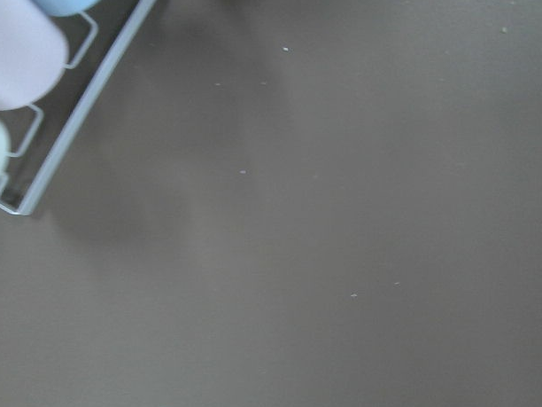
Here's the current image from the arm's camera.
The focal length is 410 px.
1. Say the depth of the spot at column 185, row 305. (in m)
Roughly 0.333 m
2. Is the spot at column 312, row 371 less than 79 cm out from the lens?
Yep
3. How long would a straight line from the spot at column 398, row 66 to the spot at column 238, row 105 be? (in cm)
Roughly 13.6 cm
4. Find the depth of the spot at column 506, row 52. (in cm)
Roughly 33.4 cm
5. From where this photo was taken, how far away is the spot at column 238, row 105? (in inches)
Roughly 13.5 in
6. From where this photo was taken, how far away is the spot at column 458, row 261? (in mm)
Roughly 322 mm
